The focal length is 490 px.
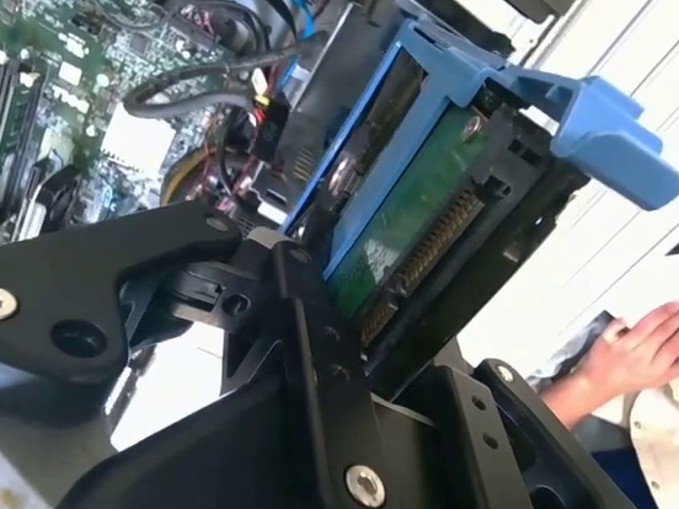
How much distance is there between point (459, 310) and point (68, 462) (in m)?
0.075

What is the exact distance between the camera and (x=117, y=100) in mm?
358

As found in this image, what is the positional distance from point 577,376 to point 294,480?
74.8 centimetres

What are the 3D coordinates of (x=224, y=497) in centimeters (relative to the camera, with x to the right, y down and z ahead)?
(-1.5, 3.1, 6.1)

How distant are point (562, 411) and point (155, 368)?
651mm

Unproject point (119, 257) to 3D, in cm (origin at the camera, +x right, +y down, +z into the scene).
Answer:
(-3.8, 0.1, 8.5)

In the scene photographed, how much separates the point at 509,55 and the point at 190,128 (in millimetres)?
244

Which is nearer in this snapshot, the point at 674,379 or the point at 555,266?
the point at 555,266

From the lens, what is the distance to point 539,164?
87 millimetres

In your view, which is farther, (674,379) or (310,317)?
(674,379)

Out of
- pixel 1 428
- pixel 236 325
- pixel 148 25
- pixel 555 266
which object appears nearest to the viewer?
pixel 1 428

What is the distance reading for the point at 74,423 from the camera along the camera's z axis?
6.6 cm

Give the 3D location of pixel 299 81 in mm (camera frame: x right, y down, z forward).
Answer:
(-22, -95, 270)

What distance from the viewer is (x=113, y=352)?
2.65 inches

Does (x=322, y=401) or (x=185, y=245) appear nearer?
(x=322, y=401)

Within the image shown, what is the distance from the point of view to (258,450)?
70 mm

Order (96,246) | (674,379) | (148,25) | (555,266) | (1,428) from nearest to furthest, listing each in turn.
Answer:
1. (1,428)
2. (96,246)
3. (148,25)
4. (555,266)
5. (674,379)

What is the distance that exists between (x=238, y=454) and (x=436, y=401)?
0.155 ft

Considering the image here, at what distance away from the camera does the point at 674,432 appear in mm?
761

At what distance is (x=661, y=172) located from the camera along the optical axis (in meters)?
0.076

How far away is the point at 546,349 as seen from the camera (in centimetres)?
50.3

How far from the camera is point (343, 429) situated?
0.235 feet

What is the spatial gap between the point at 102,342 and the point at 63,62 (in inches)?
13.95
